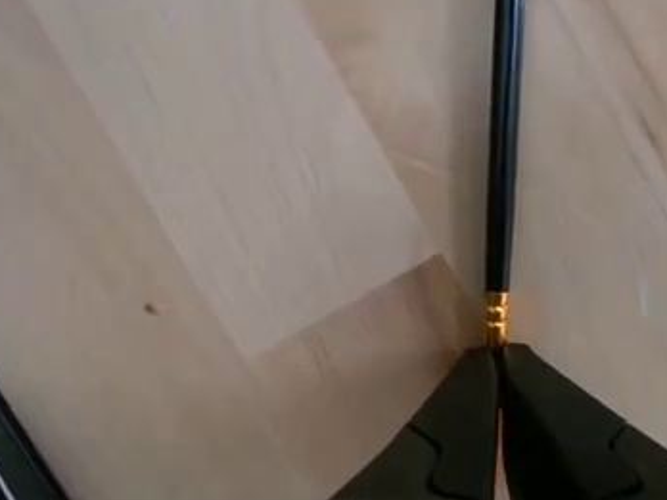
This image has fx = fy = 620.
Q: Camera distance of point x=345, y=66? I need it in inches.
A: Approximately 3.6 inches
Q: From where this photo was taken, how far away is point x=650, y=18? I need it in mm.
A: Approximately 79 millimetres
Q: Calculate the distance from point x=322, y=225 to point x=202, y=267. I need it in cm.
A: Approximately 2.1 centimetres
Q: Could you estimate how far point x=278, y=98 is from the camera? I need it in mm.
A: Approximately 95 millimetres
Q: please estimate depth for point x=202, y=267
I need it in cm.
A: Approximately 10.2 centimetres
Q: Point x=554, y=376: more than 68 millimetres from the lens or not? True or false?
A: True
